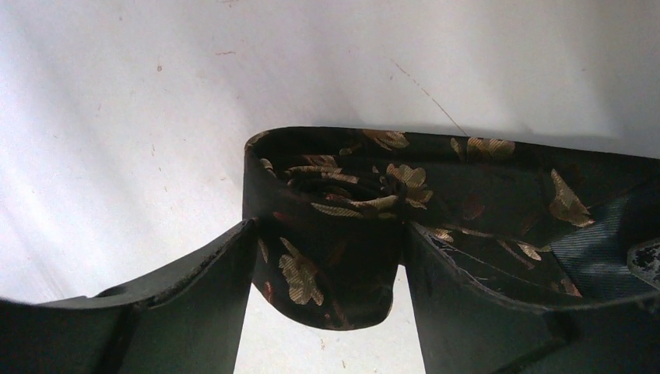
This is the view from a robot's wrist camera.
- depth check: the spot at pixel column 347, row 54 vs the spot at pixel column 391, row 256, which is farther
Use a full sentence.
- Out of the spot at pixel column 347, row 54 and the spot at pixel column 391, row 256, the one further from the camera is the spot at pixel column 347, row 54.
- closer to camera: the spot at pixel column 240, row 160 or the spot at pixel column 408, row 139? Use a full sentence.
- Checking the spot at pixel column 240, row 160 against the spot at pixel column 408, row 139, the one with less depth is the spot at pixel column 408, row 139.
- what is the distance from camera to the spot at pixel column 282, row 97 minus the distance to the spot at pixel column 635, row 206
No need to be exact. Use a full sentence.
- The spot at pixel column 282, row 97 is more remote from the camera than the spot at pixel column 635, row 206 by 6 cm.
